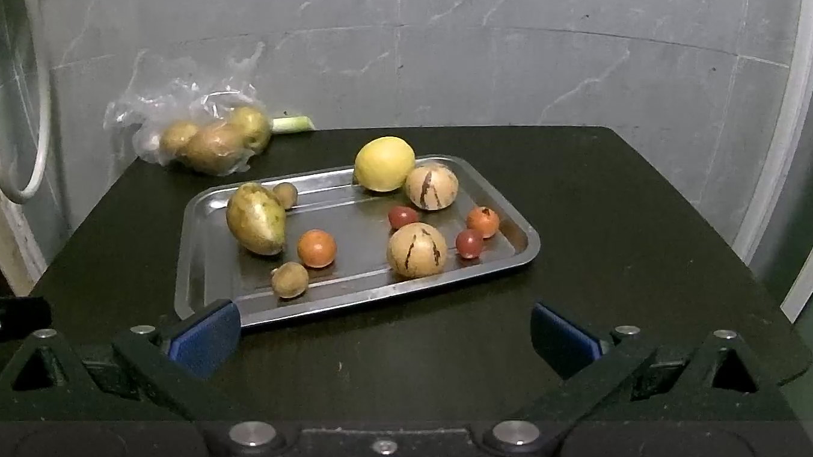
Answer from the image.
<question>Determine whether the lemon located at (385, 163) is narrower than 88 millimetres.</question>
<answer>yes</answer>
<question>how far away is the white hose located at (46, 90) from the lemon located at (385, 163)</question>
<answer>496 millimetres</answer>
<question>Could you tell me the width of the striped round fruit located at (432, 187)?</question>
<answer>46 millimetres</answer>
<question>How far is the dark bench located at (621, 214) from where the picture was taken?</question>
<answer>398 millimetres</answer>
<question>Range to the striped round fruit located at (432, 187)?</question>
<answer>385 millimetres</answer>
<question>Estimate how far the pear located at (255, 219) lies from the metal tray located at (212, 263) in the physical scene.</question>
<answer>65 millimetres</answer>
<question>how far away is the orange tomato located at (317, 248) from the striped round fruit located at (432, 187)</question>
<answer>118 millimetres</answer>
